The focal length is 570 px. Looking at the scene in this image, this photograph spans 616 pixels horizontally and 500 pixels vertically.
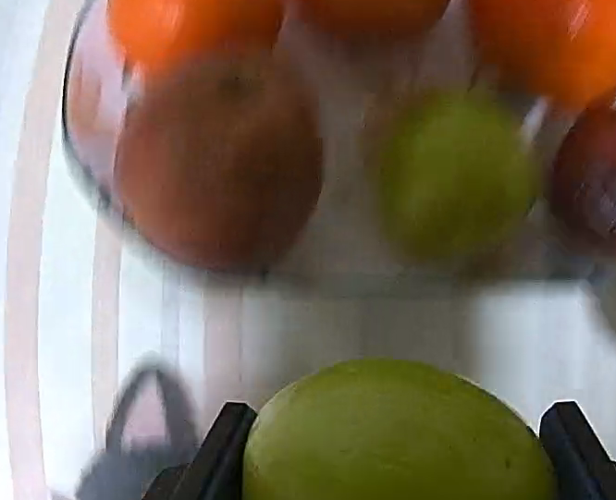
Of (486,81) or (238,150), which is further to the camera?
(486,81)

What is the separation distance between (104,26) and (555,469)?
0.25m

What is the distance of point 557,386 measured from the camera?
0.24 m

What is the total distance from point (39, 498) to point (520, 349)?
0.22 m

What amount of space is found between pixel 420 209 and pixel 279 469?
12.9cm

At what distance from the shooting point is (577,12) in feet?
0.61

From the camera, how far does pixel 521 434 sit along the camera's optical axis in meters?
0.09

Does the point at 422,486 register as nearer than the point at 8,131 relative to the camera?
Yes

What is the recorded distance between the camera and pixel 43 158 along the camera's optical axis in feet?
0.74

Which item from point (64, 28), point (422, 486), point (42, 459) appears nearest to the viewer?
point (422, 486)

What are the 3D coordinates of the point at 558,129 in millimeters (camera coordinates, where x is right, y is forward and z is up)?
(104, 219, 52)

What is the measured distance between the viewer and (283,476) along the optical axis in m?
0.09

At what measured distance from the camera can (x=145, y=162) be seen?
17.6 cm

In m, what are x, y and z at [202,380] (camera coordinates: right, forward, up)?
(-0.044, 0.223, -0.052)

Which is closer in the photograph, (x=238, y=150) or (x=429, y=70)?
(x=238, y=150)

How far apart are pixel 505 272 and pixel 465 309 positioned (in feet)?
0.08

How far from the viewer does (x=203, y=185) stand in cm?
17.1

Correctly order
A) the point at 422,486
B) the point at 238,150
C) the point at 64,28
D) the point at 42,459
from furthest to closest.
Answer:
the point at 64,28, the point at 42,459, the point at 238,150, the point at 422,486

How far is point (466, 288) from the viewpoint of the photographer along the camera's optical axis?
0.24 meters

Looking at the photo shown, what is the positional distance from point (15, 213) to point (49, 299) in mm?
41

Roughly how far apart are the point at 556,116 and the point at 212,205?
0.15 metres

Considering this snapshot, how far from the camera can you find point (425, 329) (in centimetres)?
23.5

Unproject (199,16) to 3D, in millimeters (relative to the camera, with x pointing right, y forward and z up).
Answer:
(-41, 188, 83)
